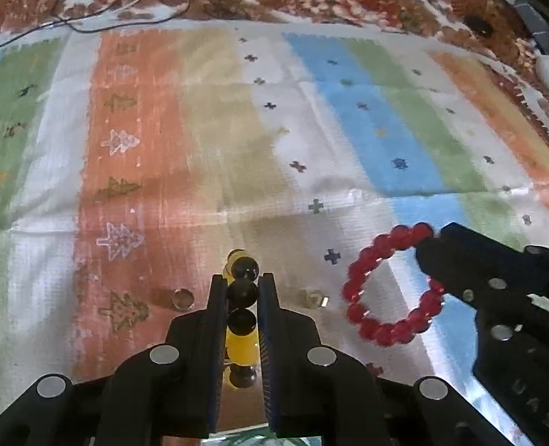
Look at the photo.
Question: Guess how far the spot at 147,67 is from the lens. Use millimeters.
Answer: About 452 millimeters.

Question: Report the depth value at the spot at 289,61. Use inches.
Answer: About 20.9 inches.

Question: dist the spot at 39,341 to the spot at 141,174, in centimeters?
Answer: About 19.4 centimeters.

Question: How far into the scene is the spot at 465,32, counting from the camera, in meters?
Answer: About 0.793 meters.

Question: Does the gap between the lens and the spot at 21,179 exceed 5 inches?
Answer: Yes.

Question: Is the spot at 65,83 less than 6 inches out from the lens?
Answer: No.

